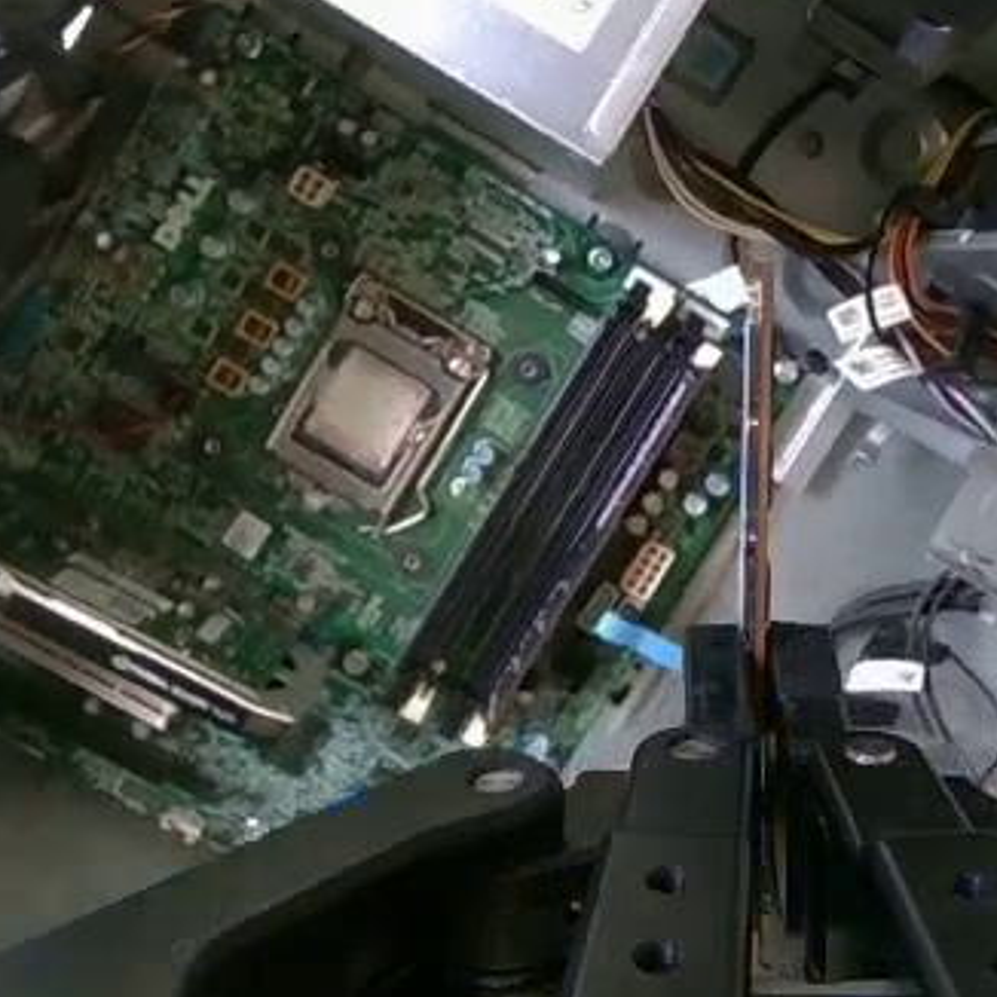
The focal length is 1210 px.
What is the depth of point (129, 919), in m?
0.087
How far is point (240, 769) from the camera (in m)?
0.403
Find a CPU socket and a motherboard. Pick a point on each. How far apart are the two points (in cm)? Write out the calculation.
CPU socket: pixel (392, 386), depth ≈ 39.2 cm
Motherboard: pixel (282, 512), depth ≈ 39.8 cm
Offset in the image plane ≈ 5.6 cm
Depth offset = 39.8 - 39.2 = 0.6 cm
Distance = √(offset in the image plane² + depth offset²) = √(5.6² + 0.6²) = 5.6 cm
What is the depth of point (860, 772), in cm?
11.7
